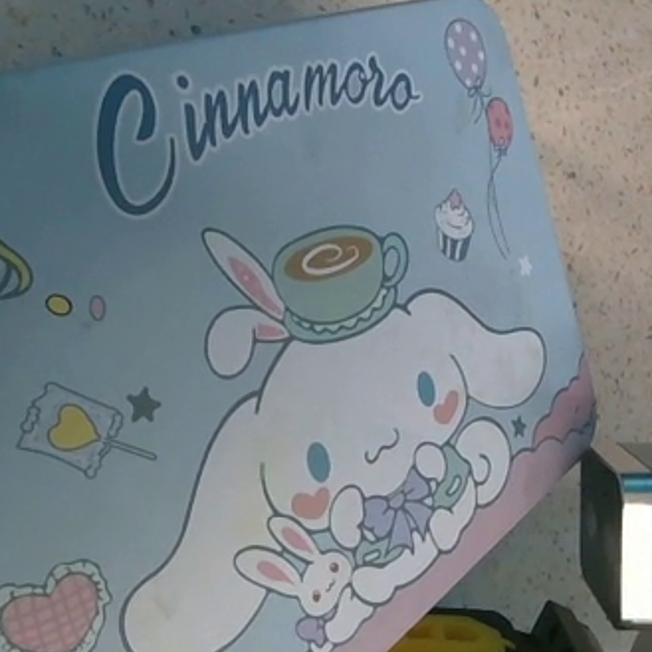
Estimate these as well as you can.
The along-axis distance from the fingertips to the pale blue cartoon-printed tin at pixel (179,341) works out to 4.9 centimeters.
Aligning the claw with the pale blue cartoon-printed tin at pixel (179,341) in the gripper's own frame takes 2.7 centimeters left and 1.0 centimeters up.
